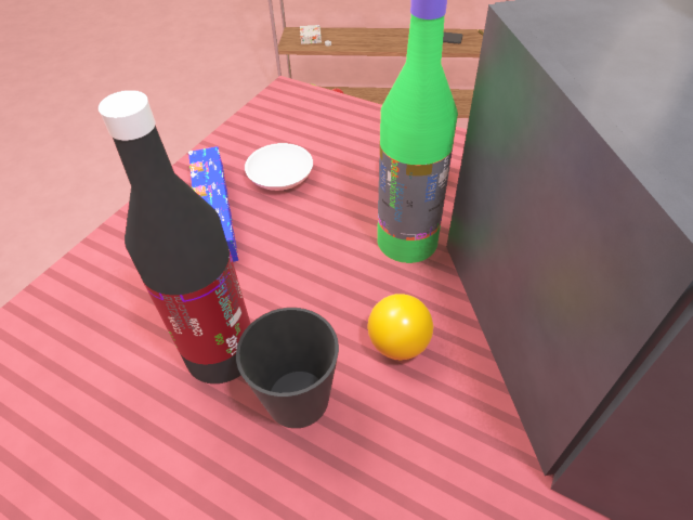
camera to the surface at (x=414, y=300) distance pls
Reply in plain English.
52 cm.

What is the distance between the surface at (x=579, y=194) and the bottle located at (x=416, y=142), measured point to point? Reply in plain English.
They're about 19 cm apart.

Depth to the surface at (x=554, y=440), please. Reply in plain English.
Somewhere near 44 cm.

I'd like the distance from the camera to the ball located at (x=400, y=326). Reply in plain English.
50 cm from the camera.

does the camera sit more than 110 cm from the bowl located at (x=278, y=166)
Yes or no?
no

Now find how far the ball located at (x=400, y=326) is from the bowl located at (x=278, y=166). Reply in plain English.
approx 35 cm

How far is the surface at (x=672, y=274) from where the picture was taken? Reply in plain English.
Roughly 27 cm from the viewpoint.

